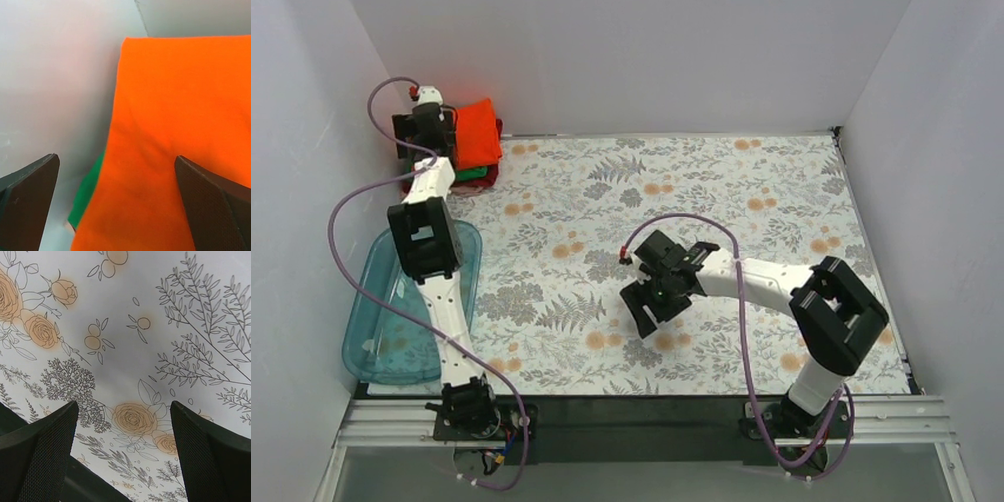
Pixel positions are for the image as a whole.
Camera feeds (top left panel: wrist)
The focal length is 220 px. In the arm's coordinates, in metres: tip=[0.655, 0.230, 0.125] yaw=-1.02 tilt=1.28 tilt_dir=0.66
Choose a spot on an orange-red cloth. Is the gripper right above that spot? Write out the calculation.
Orange-red cloth: at (193, 99)
Where the gripper would land: (122, 164)
Error right in the picture ≈ 0.055 m
Error up in the picture ≈ 0.039 m
Picture right, in the arm's axes = (cos(yaw), sin(yaw)) = (cos(-1.02), sin(-1.02)) = (0.523, -0.852)
Picture up, in the arm's axes = (-sin(yaw), cos(yaw)) = (0.852, 0.523)
Move = error right × picture right + error up × picture up = 0.055 × (0.523, -0.852) + 0.039 × (0.852, 0.523) = (0.062, -0.026) m
Target = tip + move = (0.655, 0.230) + (0.062, -0.026) = (0.717, 0.204) m
Distance to move = √(0.062² + (-0.026)²) = 0.067 m
Lined up (within 0.02 m)? 0.067 ≥ 0.02, so no
